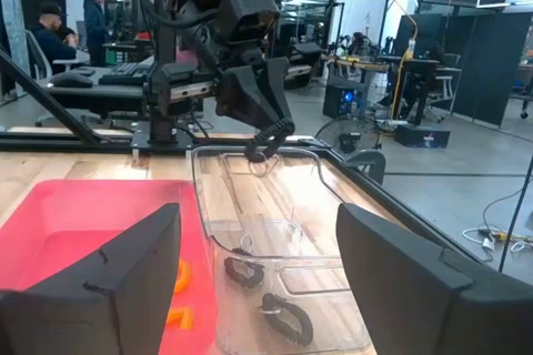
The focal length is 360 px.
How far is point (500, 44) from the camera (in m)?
4.43
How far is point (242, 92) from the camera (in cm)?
34.2
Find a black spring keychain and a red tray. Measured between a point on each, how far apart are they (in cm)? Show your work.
Black spring keychain: at (277, 304), depth ≈ 36.0 cm
Red tray: at (71, 215), depth ≈ 44.3 cm
Difference in the image plane ≈ 25.5 cm
Depth difference = 44.3 - 36.0 = 8.3 cm
Straight-line distance = √(difference in the image plane² + depth difference²) = √(25.5² + 8.3²) = 26.8 cm
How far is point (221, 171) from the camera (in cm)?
69.0
